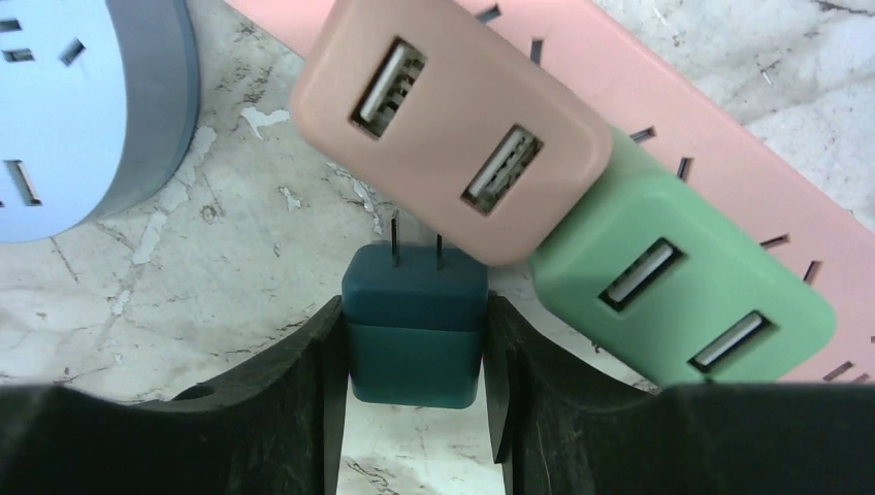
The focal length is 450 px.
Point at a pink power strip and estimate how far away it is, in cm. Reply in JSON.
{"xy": [596, 59], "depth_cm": 9.2}
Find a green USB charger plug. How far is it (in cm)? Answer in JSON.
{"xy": [654, 275], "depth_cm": 6.3}
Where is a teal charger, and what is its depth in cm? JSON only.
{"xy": [414, 291], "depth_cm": 12.2}
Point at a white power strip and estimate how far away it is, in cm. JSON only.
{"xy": [98, 57], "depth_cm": 10.3}
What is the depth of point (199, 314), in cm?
16.9
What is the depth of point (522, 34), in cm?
9.2
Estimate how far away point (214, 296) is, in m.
0.16
